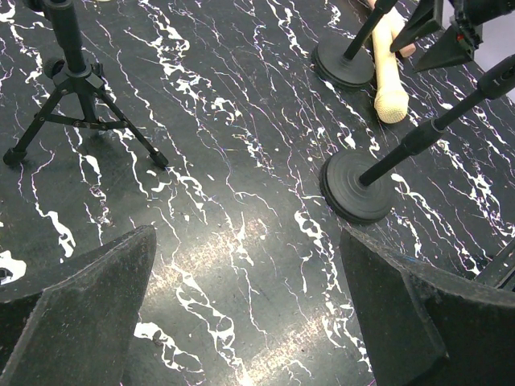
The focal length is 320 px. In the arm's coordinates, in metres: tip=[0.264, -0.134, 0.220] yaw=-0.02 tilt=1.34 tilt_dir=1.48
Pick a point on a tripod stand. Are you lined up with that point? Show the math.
Tripod stand: pixel (77, 76)
Going straight down, the gripper lands at: (195, 296)
Offset right in the picture ≈ -0.131 m
Offset up in the picture ≈ 0.168 m
Picture right, in the arm's axes = (cos(yaw), sin(yaw)) = (cos(-0.02), sin(-0.02)) = (1.000, -0.020)
Picture up, in the arm's axes = (-sin(yaw), cos(yaw)) = (0.020, 1.000)
Move = offset right * picture right + offset up * picture up = -0.131 * (1.000, -0.020) + 0.168 * (0.020, 1.000) = (-0.128, 0.171) m
Goal = tip + move = (0.264, -0.134) + (-0.128, 0.171) = (0.136, 0.037) m
Distance to move = sqrt((-0.128)^2 + 0.171^2) = 0.214 m
Lined up (within 0.02 m)? 0.214 >= 0.02, so no
